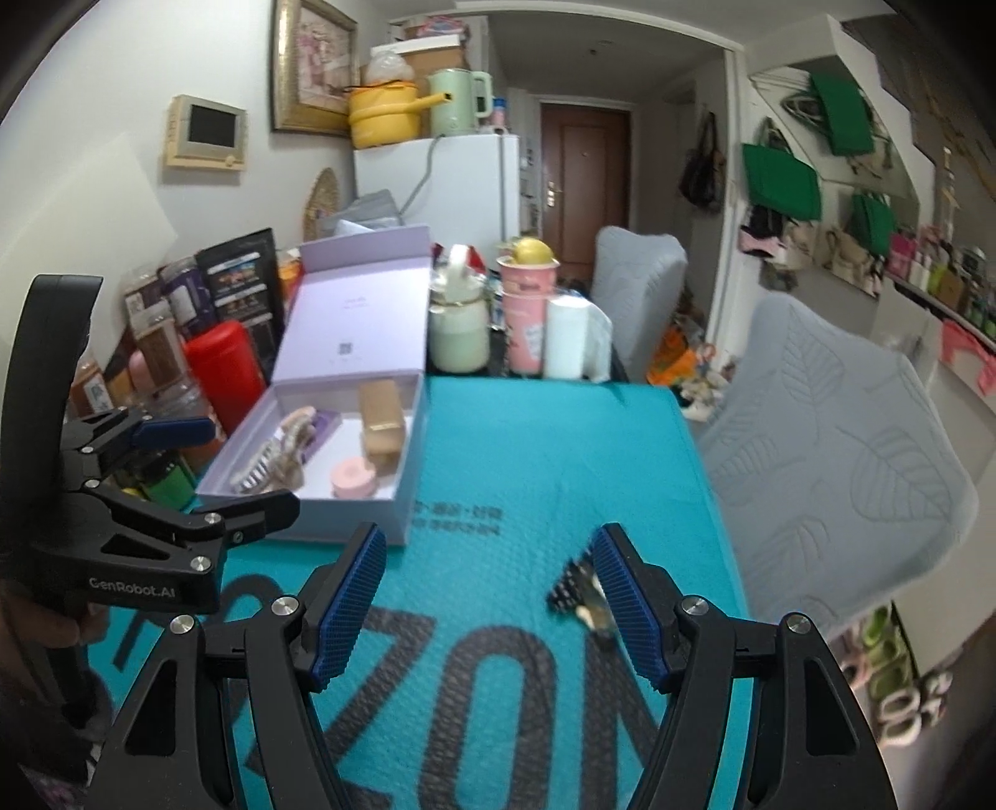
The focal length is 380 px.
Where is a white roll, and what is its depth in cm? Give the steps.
Pixel: (565, 344)
Edges: (544, 335), (587, 339)
Apparent size = sqrt((587 - 544)**2 + (339 - 335)**2) = 43 px
Physical size ~ 6.1 cm
Depth = focal length * physical size / apparent size = 380 * 6.1 / 43 = 53.9 cm
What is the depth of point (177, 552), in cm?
8.7
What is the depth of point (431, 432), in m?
0.468
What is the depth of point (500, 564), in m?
0.313
